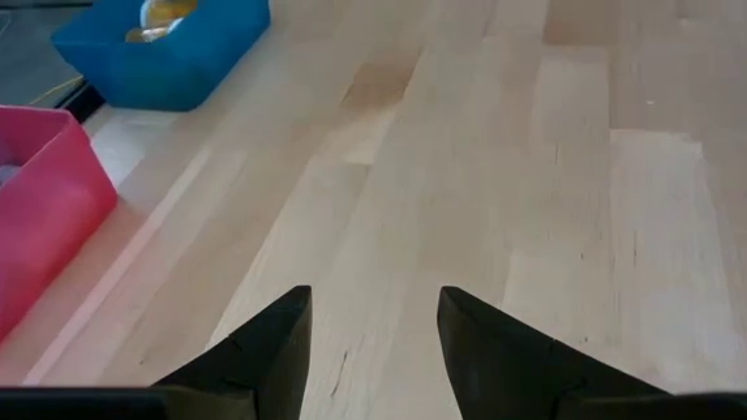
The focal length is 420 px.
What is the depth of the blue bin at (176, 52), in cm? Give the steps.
Actual span ≈ 15.6 cm
Opposite edges: (61, 56), (243, 56)
Span in the image = 243 − 61 = 182 px
Distance from the camera = focal length × actual span / span in the image = 420 × 15.6 / 182 = 36.0 cm
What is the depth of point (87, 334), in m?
0.245
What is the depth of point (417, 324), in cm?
21.4
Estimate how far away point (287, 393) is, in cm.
8.1
